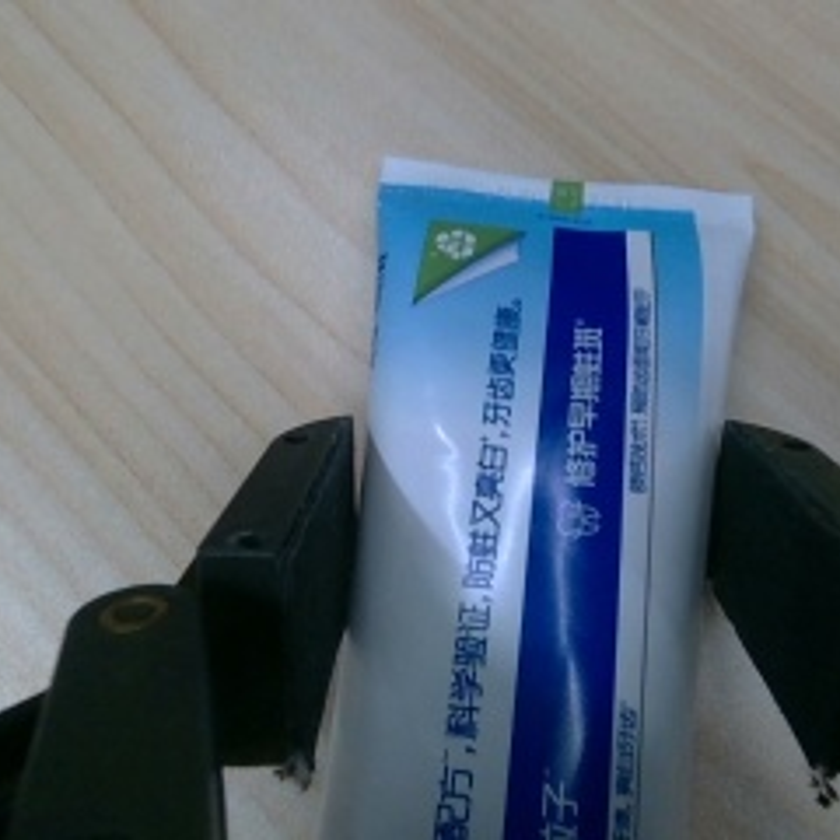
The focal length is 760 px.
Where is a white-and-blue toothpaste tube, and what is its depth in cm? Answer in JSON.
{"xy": [558, 306], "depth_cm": 10.6}
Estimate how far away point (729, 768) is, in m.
0.11
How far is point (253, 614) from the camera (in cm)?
6.7
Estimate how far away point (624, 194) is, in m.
0.12
